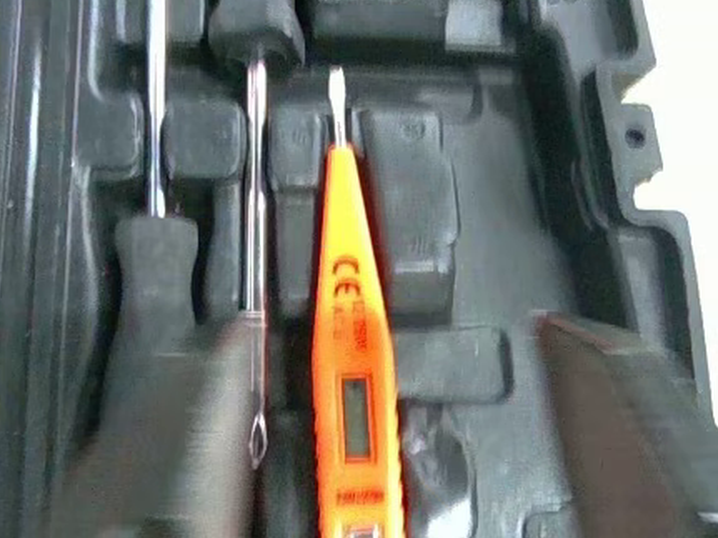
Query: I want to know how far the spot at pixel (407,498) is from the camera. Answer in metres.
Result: Maybe 0.132 m.
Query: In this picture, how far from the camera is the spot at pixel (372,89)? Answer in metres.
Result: Roughly 0.170 m from the viewpoint.
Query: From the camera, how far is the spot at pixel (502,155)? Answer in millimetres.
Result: The depth is 169 mm.
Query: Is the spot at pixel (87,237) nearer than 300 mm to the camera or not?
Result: Yep
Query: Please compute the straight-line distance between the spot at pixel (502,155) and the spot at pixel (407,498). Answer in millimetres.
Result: roughly 88 mm
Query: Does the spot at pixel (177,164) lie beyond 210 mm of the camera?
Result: Nope
